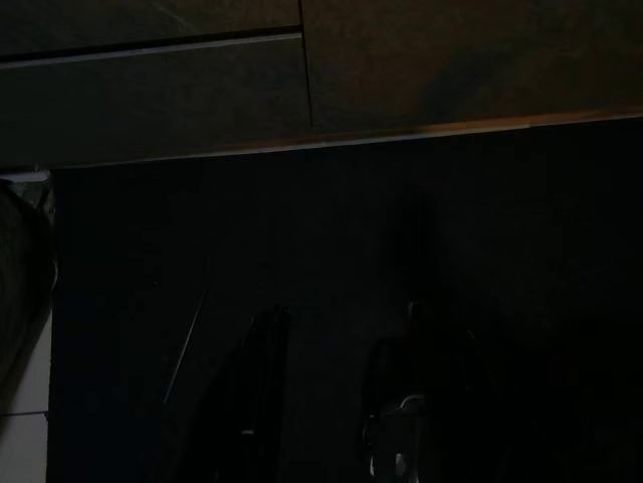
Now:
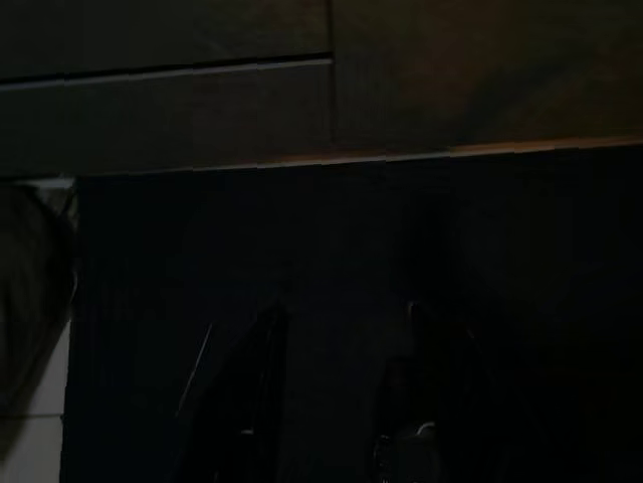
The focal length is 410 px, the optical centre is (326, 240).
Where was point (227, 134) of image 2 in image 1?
[203, 117]
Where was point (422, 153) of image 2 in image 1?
[400, 134]
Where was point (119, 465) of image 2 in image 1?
[107, 458]
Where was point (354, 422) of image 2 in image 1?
[342, 404]
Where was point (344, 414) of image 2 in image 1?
[331, 396]
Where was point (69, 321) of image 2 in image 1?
[51, 314]
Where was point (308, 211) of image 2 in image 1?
[290, 197]
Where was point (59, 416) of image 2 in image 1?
[44, 413]
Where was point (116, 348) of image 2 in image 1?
[99, 341]
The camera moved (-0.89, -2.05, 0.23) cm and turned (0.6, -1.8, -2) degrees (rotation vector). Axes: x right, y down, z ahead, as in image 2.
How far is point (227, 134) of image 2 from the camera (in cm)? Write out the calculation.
Same point in image 1: (203, 117)
Lens distortion: small
With the camera's turn undone = (203, 117) rotated by (-0.6, 1.8, 2) degrees = (221, 119)
Parallax in y = 119 − 134 = -15 px
Pixels from centre = 119 − 240 = -121 px
Depth = (focal length × move down − pixels from centre × move ahead) / parallax = (410 × (-2.05) − (-121) × 0.23) / (-15) = (-840.5 − (-27.83)) / (-15) = -812.67 / (-15) = 54.2 cm
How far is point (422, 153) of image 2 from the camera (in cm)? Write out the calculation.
Same point in image 1: (400, 134)
Lens distortion: small
With the camera's turn undone = (400, 134) rotated by (-0.6, 1.8, 2) degrees = (417, 141)
Parallax in y = 141 − 153 = -12 px
Pixels from centre = 141 − 240 = -99 px
Depth = (focal length × move down − pixels from centre × move ahead) / parallax = (410 × (-2.05) − (-99) × 0.23) / (-12) = (-840.5 − (-22.77)) / (-12) = -817.73 / (-12) = 68.1 cm
